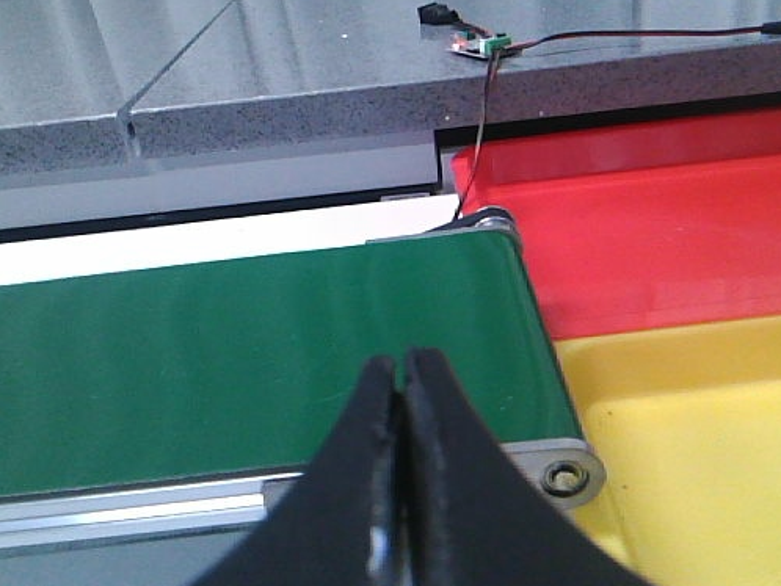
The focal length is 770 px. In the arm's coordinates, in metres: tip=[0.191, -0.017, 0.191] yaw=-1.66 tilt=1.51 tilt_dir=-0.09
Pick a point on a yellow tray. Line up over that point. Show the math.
Yellow tray: pixel (747, 436)
Going straight down, the gripper lands: below the picture
Offset right in the picture ≈ 0.133 m
Offset up in the picture ≈ 0.179 m
Picture right, in the arm's axes = (cos(yaw), sin(yaw)) = (cos(-1.66), sin(-1.66)) = (-0.089, -0.996)
Picture up, in the arm's axes = (-sin(yaw), cos(yaw)) = (0.996, -0.089)
Move = offset right × picture right + offset up × picture up = 0.133 × (-0.089, -0.996) + 0.179 × (0.996, -0.089) = (0.166, -0.148) m
Goal = tip + move = (0.191, -0.017) + (0.166, -0.148) = (0.357, -0.165) m
Distance to move = √(0.166² + (-0.148)²) = 0.222 m
Lined up before the move (within 0.02 m)? 0.222 ≥ 0.02, so no
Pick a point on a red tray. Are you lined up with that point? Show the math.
Red tray: pixel (656, 224)
Going straight down, the gripper lands: below the picture
Offset right in the picture ≈ 0.154 m
Offset up in the picture ≈ 0.377 m
Picture right, in the arm's axes = (cos(yaw), sin(yaw)) = (cos(-1.66), sin(-1.66)) = (-0.089, -0.996)
Picture up, in the arm's axes = (-sin(yaw), cos(yaw)) = (0.996, -0.089)
Move = offset right × picture right + offset up × picture up = 0.154 × (-0.089, -0.996) + 0.377 × (0.996, -0.089) = (0.362, -0.187) m
Goal = tip + move = (0.191, -0.017) + (0.362, -0.187) = (0.553, -0.204) m
Distance to move = √(0.362² + (-0.187)²) = 0.407 m
Lined up (within 0.02 m)? 0.407 ≥ 0.02, so no
